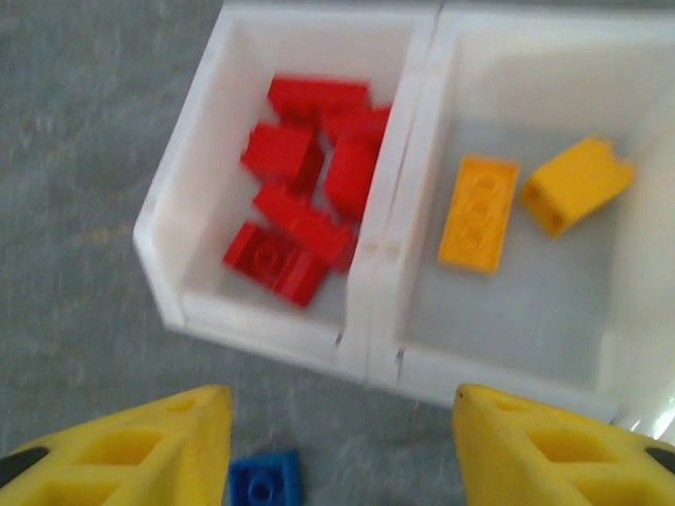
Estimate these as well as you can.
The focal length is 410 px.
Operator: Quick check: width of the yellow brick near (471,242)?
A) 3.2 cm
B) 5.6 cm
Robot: A)
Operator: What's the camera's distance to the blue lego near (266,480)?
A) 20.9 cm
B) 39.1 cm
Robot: A)
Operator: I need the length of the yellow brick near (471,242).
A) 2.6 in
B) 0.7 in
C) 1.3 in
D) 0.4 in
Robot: A)
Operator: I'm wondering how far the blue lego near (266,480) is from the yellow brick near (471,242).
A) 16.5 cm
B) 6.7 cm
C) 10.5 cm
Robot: A)
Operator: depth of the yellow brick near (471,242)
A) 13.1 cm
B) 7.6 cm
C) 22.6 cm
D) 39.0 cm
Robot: C)
